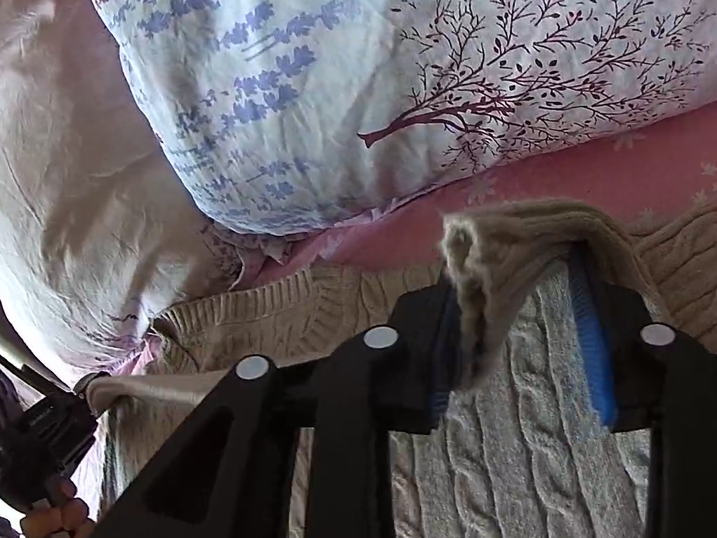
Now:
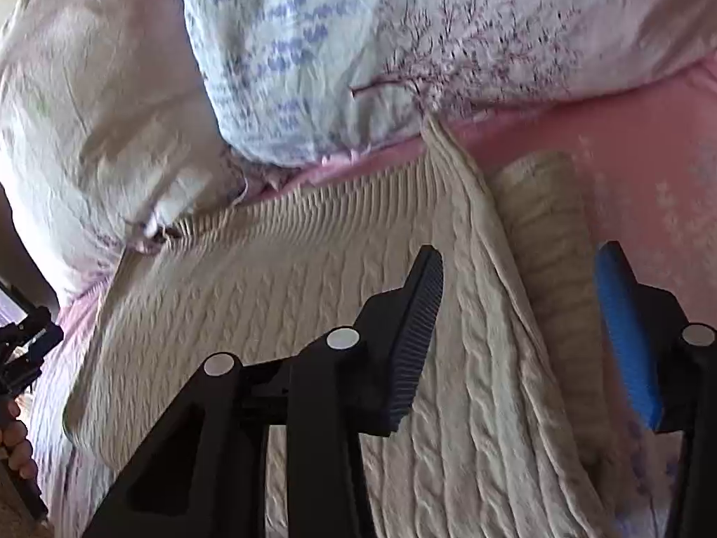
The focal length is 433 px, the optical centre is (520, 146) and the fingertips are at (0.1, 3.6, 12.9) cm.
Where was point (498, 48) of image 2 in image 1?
[590, 52]
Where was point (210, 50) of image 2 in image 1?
[155, 103]
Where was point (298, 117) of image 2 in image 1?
[290, 182]
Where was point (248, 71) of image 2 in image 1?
[210, 127]
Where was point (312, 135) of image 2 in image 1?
[314, 202]
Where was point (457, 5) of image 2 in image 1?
out of view
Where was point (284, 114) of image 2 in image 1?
[271, 180]
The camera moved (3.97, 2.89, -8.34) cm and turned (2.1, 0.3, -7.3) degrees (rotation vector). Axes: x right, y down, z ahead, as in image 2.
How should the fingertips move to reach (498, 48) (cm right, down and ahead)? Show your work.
Same point in image 1: (590, 52)
Lens distortion: small
Corrected for the turn = (590, 52) rotated by (-2.1, -0.3, 7.3) degrees = (597, 78)
Disparity in x = 597 − 498 = 99 px
Pixels from centre = 597 − 520 = 77 px
Depth = (focal length × move right − pixels from centre × move ahead) / disparity = (433 × 3.97 − 77 × (-8.34)) / 99 = (1719.01 − (-642.18)) / 99 = 2361.19 / 99 = 23.9 cm
Right of the camera = (x − centre x) × depth / focal length = (498 − 520) × 23.9 / 433 = -1.2 cm
Down from the camera = (y − centre y) × depth / focal length = (48 − 146) × 23.9 / 433 = -5.4 cm
From the fingertips = (right, down, depth) − fingertips = (-1.2, -5.4, 23.9) − (0.1, 3.6, 12.9) = (-1.3, -9.0, 11.0) cm
Between the fingers? no
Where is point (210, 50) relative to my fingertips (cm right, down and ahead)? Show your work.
Same point in image 1: (155, 103)
Lens distortion: too large to triangulate
Depth by eye ≈ 23.6 cm
Right of the camera ≈ -21.3 cm
Down from the camera ≈ -6.6 cm
From the fingertips = (right, down, depth) − fingertips = (-21.3, -6.6, 23.6) − (0.1, 3.6, 12.9) = (-21.4, -10.2, 10.7) cm
Between the fingers? no
